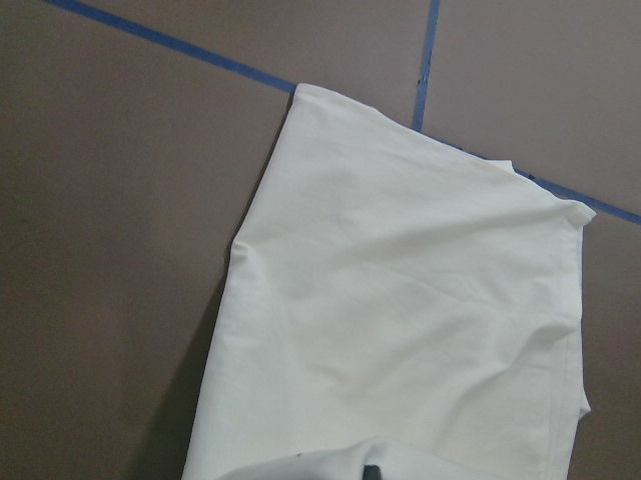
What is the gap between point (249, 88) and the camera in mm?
382

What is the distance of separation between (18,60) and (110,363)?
0.741 ft

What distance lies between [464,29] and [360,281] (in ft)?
0.946

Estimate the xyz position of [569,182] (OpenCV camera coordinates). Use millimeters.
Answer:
(249, -60, 466)

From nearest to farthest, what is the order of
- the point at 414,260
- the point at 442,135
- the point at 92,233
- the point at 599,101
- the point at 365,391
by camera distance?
the point at 92,233
the point at 365,391
the point at 414,260
the point at 442,135
the point at 599,101

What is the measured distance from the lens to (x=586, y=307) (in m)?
0.437

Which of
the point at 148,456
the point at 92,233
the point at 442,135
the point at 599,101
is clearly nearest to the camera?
the point at 148,456

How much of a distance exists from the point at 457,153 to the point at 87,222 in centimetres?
31.0

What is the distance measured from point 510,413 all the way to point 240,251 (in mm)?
258

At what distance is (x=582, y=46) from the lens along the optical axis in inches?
20.33

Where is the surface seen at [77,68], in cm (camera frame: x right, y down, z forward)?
(-18.0, -12.9, 34.3)

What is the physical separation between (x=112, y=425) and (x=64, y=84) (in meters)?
0.242

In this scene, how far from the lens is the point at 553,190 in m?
0.457

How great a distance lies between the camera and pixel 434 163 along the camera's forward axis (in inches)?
16.27

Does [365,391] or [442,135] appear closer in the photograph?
[365,391]

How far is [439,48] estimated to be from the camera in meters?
0.453

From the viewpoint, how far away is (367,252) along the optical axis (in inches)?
14.82

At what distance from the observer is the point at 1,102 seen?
1.057 feet

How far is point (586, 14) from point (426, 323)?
1.389 feet

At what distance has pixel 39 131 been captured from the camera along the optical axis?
0.326m

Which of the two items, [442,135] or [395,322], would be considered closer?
[395,322]

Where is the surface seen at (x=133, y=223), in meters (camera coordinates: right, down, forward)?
(-0.133, -0.014, 0.331)

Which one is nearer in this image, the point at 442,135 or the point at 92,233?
the point at 92,233
